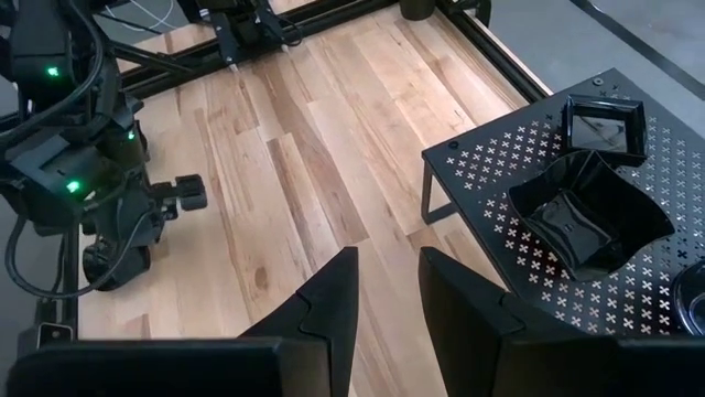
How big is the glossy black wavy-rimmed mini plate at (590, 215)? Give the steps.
Real span ≈ 9.2 cm
Opposite edges: (556, 160), (624, 264)
Apparent span = √((624 - 556)² + (264 - 160)²) = 124 px
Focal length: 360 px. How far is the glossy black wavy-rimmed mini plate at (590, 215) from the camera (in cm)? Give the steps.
Depth = focal length × real span / apparent span = 360 × 9.2 / 124 = 26.7 cm
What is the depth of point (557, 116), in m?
0.35
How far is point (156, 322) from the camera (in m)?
0.46
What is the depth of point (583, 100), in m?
0.33
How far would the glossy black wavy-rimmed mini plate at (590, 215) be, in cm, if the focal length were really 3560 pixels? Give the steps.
Depth = focal length × real span / apparent span = 3560 × 9.2 / 124 = 264.1 cm
